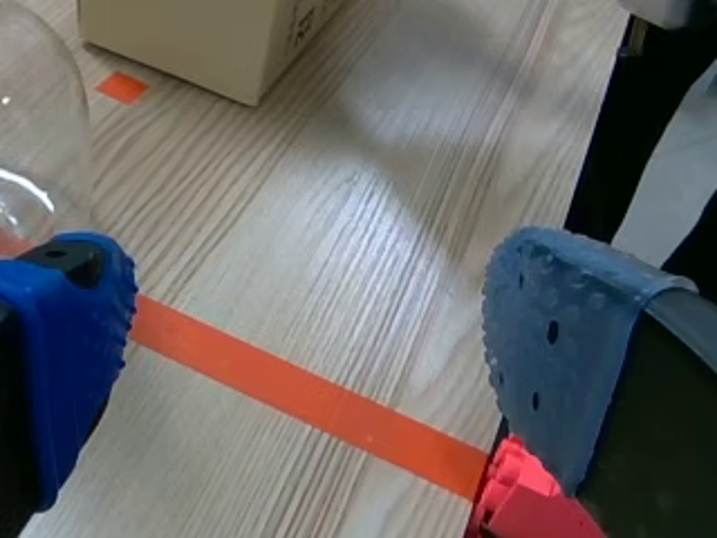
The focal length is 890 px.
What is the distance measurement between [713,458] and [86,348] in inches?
3.03

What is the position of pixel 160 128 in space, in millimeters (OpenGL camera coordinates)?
(-89, 63, -385)

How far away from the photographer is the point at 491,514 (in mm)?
283

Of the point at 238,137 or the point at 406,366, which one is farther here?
the point at 238,137

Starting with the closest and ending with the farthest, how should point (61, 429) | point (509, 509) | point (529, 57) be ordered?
point (61, 429), point (509, 509), point (529, 57)

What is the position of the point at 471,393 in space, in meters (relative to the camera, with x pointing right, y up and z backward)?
(0.039, -0.044, -0.323)

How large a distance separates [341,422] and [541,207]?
0.15 meters

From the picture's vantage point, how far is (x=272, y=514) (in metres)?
0.27

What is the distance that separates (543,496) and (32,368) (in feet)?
0.62

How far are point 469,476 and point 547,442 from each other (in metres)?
0.18

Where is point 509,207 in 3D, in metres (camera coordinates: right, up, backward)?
(0.065, 0.027, -0.398)

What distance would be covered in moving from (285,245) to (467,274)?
0.07 m

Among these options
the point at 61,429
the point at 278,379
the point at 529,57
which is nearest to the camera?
the point at 61,429

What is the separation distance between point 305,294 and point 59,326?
9.04 inches

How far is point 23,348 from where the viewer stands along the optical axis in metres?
0.10

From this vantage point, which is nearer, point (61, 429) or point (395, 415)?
point (61, 429)

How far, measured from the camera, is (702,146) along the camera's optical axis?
1.93 m

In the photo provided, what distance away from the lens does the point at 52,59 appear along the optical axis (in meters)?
0.27

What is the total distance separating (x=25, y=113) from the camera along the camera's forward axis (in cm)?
26.5

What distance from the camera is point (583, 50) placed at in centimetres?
50.5

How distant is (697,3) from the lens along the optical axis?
343mm

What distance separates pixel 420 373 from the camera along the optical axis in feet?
1.06

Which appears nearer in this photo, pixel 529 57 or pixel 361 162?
pixel 361 162
